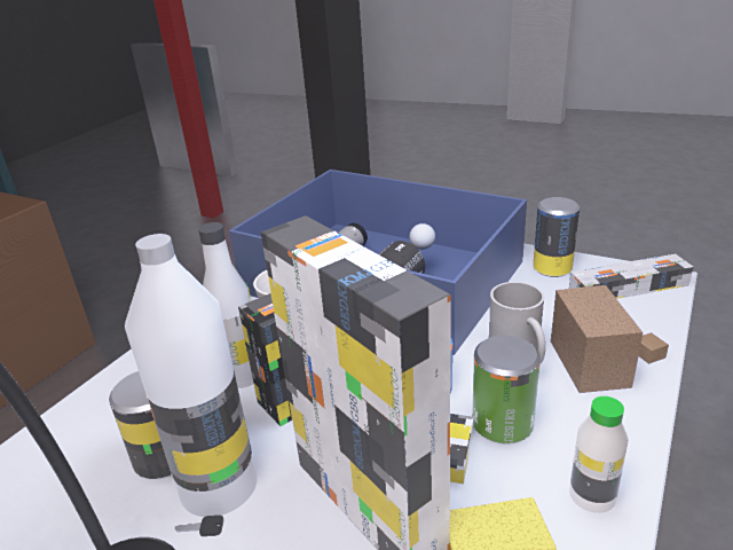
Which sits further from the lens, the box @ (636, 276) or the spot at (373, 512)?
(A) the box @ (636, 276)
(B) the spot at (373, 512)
(A)
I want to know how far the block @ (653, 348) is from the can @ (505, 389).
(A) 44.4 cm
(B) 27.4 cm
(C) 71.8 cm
(B)
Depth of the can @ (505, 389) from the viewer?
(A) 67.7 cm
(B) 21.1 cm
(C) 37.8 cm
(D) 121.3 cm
(A)
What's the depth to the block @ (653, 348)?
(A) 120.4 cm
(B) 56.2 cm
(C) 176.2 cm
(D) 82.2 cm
(D)
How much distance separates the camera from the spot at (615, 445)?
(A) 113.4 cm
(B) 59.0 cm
(B)
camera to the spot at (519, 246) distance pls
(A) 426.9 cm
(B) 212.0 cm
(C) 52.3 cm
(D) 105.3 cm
(D)
